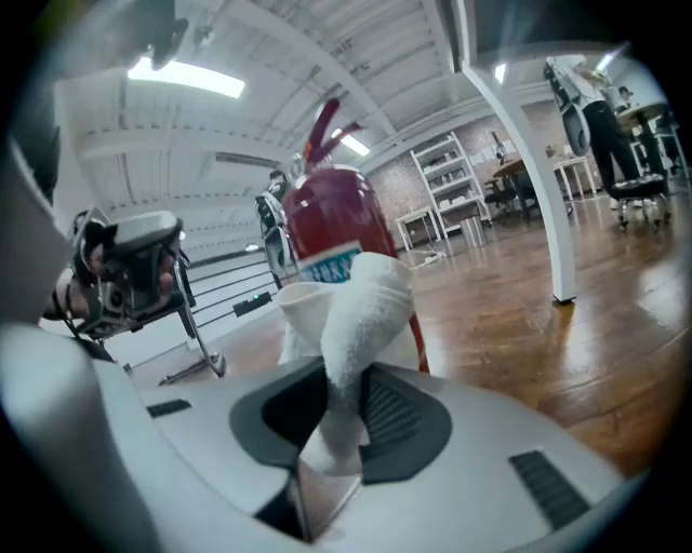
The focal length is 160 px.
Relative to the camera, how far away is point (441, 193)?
10.660ft

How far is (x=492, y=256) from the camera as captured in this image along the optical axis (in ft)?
2.901

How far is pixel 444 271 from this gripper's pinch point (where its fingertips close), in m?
1.123

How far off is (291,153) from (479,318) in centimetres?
408.1

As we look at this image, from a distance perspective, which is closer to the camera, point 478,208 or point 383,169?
point 478,208

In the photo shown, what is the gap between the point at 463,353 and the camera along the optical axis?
32.4 centimetres

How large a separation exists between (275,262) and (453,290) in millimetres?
1573

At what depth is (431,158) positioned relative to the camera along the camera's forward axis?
302.7cm

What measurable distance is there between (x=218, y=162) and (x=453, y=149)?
4.749 metres

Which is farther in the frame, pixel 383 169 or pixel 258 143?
pixel 383 169

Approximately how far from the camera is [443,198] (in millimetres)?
3318

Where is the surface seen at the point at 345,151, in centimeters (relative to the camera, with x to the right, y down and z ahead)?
(-3.9, -317.2, 365.0)

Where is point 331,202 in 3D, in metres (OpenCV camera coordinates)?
(-0.017, -0.079, 0.170)

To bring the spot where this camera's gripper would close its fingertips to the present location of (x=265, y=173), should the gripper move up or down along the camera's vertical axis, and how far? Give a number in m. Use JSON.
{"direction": "up", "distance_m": 2.254}

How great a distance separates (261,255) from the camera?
2471 mm

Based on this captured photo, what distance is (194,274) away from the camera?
5.425ft

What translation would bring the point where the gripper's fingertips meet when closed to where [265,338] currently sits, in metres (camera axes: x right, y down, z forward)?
(-0.579, 0.409, 0.957)

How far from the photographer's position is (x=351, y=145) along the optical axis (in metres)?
2.742

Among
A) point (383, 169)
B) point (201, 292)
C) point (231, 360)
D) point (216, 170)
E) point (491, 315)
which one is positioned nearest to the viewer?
point (491, 315)

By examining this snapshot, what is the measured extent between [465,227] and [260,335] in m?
2.190

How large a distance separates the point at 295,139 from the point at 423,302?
12.521 ft

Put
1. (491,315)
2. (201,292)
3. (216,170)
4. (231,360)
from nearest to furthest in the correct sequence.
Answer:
(491,315) → (231,360) → (201,292) → (216,170)

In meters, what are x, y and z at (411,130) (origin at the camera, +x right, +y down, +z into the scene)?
(1.492, -3.348, 2.916)

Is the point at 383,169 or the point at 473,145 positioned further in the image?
the point at 383,169

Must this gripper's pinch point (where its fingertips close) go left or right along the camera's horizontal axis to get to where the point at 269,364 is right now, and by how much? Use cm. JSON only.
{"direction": "left", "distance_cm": 34.2}

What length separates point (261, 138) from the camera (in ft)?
7.659

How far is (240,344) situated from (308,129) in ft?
12.220
